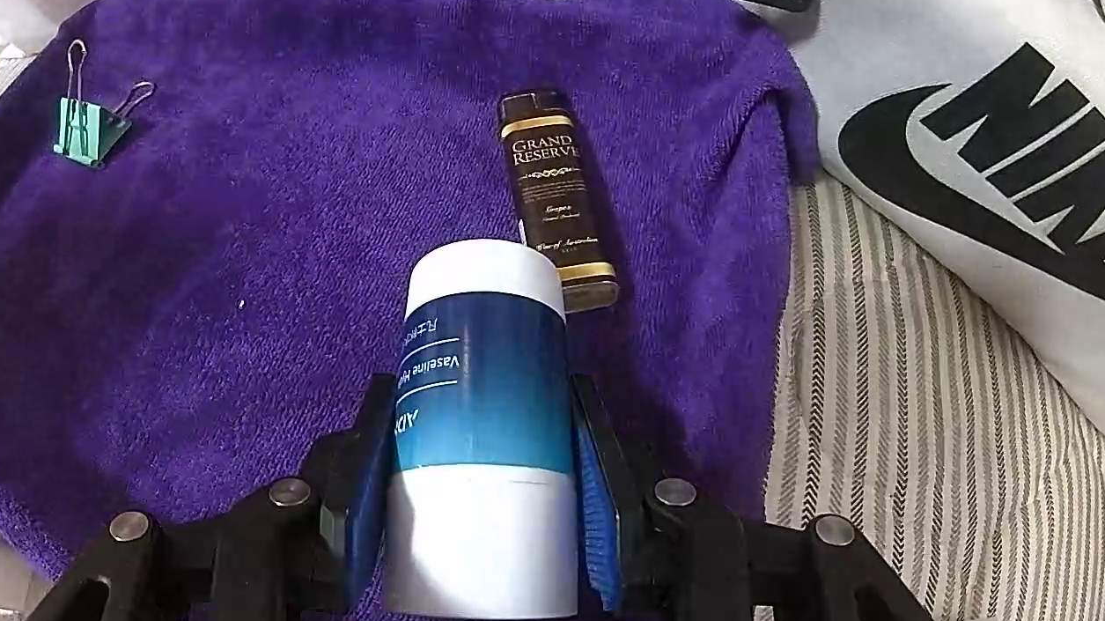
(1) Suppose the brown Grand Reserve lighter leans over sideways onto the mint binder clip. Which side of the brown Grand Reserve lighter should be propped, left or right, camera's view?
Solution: left
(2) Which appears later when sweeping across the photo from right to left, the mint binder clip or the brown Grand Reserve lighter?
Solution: the mint binder clip
